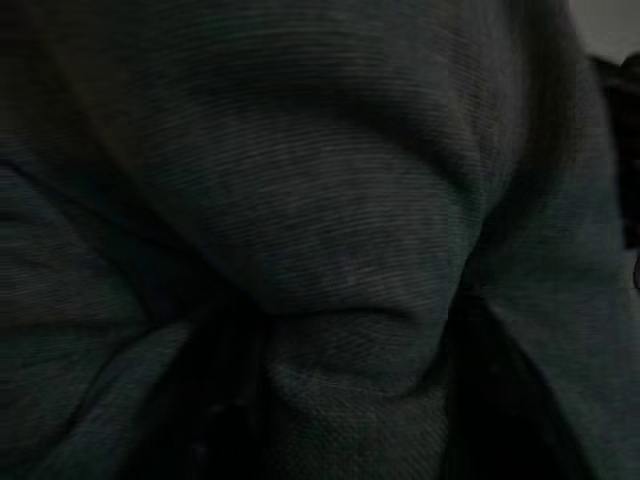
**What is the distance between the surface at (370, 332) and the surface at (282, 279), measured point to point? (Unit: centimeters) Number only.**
1.7

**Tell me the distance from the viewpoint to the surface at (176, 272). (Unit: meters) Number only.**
0.093

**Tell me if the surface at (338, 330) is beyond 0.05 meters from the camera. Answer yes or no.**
Yes.

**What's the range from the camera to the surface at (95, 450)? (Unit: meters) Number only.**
0.068

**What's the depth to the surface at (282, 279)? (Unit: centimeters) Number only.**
6.5

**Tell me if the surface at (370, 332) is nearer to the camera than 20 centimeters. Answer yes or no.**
Yes.

